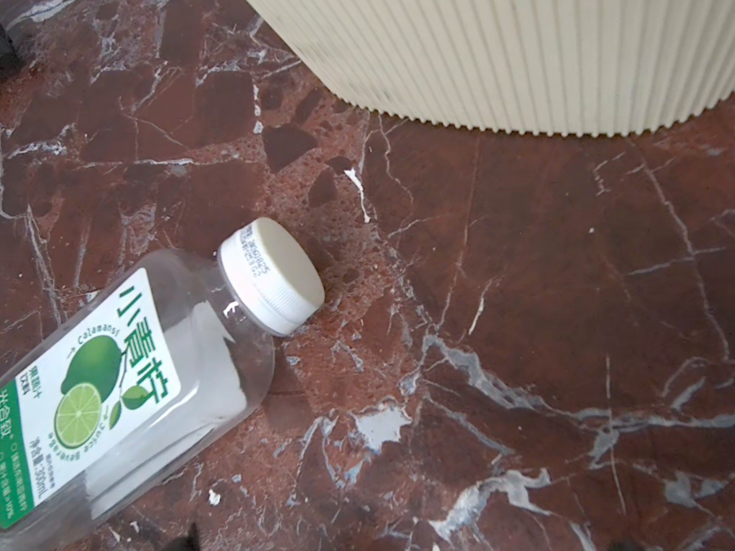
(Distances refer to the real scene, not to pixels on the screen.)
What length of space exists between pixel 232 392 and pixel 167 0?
0.240 m

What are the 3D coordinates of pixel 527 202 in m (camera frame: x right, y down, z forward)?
(0.060, -0.025, 0.179)

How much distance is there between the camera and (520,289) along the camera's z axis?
0.172 metres

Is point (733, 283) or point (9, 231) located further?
point (9, 231)

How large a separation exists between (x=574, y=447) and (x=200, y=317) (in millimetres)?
132

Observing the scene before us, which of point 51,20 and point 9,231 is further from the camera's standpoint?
point 51,20

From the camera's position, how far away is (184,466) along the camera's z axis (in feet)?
0.696

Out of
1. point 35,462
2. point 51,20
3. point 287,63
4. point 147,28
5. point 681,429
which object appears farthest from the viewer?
point 51,20

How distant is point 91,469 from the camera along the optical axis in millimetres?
180

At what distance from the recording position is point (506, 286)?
0.174 m

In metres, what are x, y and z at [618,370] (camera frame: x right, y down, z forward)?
(0.081, 0.029, 0.152)

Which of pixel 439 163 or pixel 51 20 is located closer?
pixel 439 163

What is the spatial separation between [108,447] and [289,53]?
184mm

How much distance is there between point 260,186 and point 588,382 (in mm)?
163

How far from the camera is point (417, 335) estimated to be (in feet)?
0.603

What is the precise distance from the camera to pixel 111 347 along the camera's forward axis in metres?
0.189

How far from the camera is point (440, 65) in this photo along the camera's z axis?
159mm

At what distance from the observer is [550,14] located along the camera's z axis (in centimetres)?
12.3

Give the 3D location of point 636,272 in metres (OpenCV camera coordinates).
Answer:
(0.090, -0.001, 0.157)

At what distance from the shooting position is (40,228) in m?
0.297

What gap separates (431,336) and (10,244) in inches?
10.60

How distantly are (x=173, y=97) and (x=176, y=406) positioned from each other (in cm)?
17.7

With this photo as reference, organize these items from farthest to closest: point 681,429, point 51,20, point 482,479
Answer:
point 51,20, point 482,479, point 681,429
